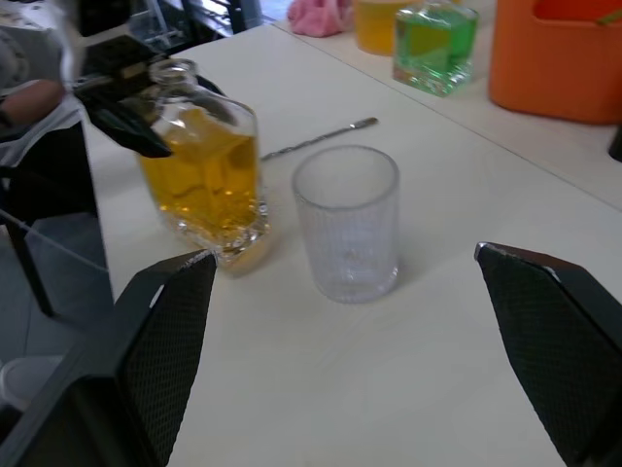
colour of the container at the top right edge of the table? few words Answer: Orange
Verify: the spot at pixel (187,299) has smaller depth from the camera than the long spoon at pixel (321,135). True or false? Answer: true
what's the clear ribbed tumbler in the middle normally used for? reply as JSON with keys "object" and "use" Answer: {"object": "clear ribbed tumbler", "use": "holding drinks"}
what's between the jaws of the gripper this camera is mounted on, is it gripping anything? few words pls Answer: Nothing, the jaws are open and empty
